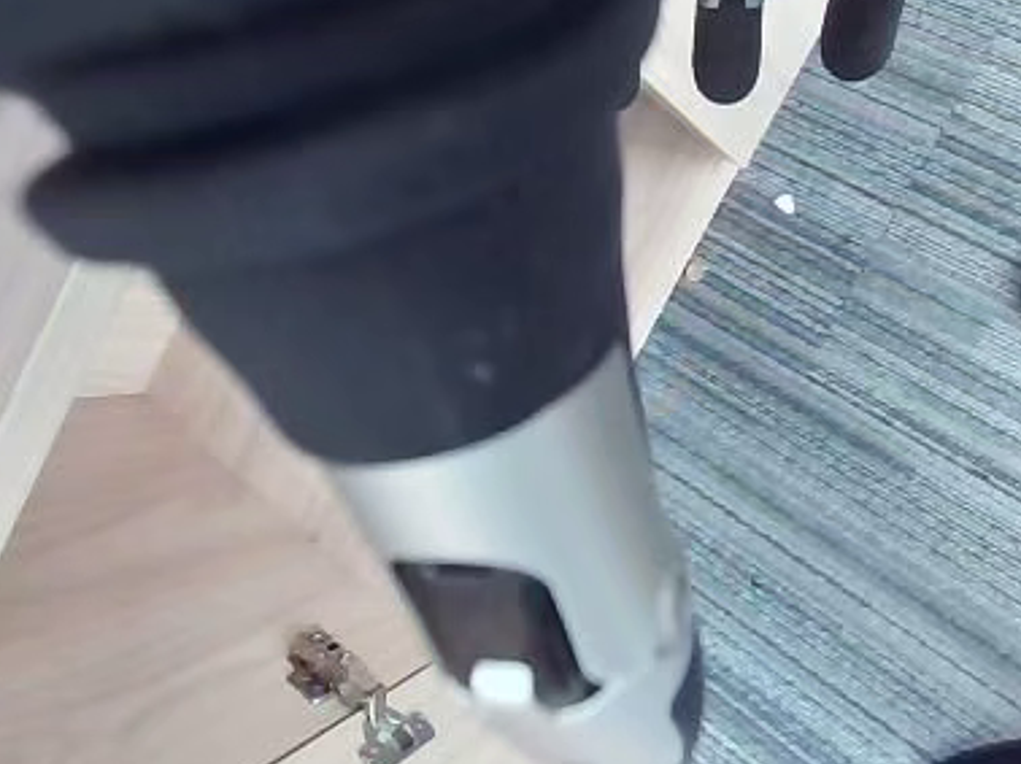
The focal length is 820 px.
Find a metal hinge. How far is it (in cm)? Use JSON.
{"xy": [328, 670], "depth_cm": 50.7}
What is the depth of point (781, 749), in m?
0.587
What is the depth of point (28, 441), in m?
0.226
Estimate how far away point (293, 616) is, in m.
0.545
